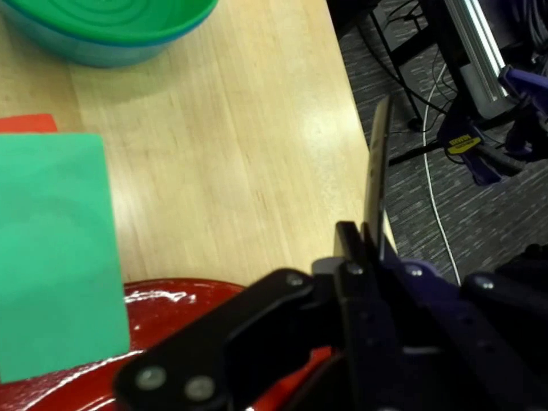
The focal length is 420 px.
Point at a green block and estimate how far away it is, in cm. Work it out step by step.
Location: (20, 250)
Edges: (0, 135), (33, 376)
Apparent size = √((33 − 0)² + (376 − 135)²) = 243 px
Actual size ≈ 7.6 cm
Distance = focal length × actual size ÷ apparent size = 420 × 7.6 ÷ 243 = 13.1 cm
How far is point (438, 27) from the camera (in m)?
0.556
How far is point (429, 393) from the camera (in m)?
0.078
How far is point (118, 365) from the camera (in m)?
0.191
